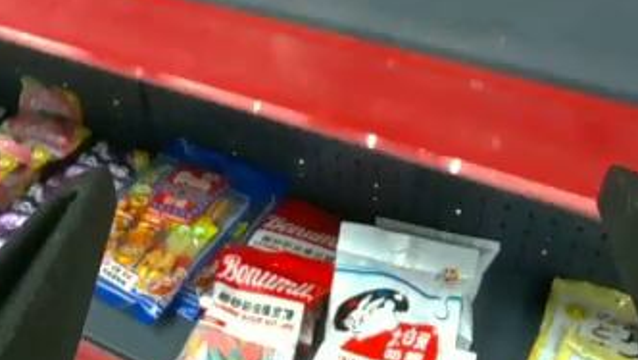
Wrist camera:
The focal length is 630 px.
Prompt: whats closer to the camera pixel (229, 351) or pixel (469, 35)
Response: pixel (469, 35)

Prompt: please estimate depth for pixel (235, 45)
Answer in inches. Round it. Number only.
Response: 11

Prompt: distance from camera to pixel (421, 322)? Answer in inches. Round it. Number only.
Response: 23

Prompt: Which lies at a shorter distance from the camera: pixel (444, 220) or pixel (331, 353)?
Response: pixel (331, 353)

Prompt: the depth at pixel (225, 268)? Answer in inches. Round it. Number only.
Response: 26

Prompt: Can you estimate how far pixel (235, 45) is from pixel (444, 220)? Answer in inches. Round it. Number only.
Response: 19

